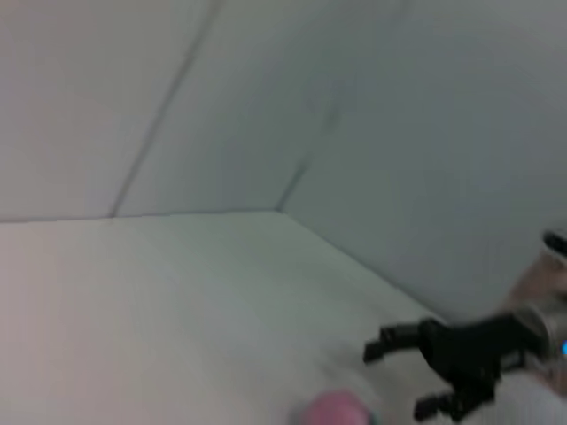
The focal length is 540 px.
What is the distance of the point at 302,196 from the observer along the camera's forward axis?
0.880 metres

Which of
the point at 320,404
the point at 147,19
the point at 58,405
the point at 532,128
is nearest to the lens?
the point at 58,405

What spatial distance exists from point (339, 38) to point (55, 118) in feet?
1.386

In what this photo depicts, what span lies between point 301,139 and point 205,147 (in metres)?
0.219

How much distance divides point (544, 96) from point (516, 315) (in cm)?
38.1

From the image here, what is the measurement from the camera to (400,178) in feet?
2.657

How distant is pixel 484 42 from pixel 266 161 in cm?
34.0

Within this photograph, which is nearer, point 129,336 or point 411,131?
point 129,336

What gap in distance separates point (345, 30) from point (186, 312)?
45.9 centimetres

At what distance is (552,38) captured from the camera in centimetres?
70.9

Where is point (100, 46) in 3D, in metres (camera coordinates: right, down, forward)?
(-0.146, -0.139, 0.450)

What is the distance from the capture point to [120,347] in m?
0.398

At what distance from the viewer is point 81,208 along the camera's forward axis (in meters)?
0.539

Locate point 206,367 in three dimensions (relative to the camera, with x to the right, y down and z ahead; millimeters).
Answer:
(-55, 120, 424)

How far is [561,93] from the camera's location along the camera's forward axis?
0.710m

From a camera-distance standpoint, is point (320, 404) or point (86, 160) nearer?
point (320, 404)

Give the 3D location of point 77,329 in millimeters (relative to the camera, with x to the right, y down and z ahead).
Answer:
(-145, 83, 394)

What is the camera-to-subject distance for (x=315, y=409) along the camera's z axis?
0.380 meters

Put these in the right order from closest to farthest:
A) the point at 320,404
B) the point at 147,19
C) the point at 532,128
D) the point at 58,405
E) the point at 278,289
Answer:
the point at 58,405 < the point at 320,404 < the point at 147,19 < the point at 278,289 < the point at 532,128

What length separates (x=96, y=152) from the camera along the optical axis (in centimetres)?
51.3

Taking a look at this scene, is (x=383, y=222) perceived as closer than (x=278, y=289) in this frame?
No

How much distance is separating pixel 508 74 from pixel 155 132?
19.01 inches

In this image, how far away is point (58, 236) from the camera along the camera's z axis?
49.6cm
